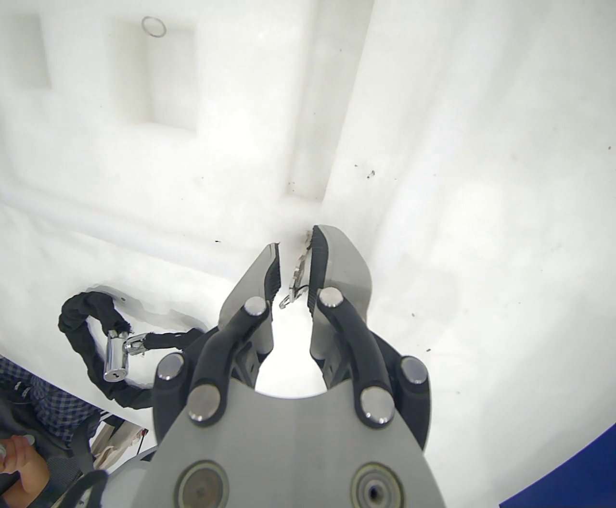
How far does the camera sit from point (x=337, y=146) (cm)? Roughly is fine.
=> ~11 cm.
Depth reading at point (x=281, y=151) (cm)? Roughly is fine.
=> ~12 cm.
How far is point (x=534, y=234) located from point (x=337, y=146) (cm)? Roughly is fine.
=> ~14 cm.
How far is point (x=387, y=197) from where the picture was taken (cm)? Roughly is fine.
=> ~11 cm.
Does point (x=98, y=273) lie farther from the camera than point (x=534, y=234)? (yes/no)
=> Yes.
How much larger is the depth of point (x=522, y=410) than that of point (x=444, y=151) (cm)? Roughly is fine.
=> ~9 cm.
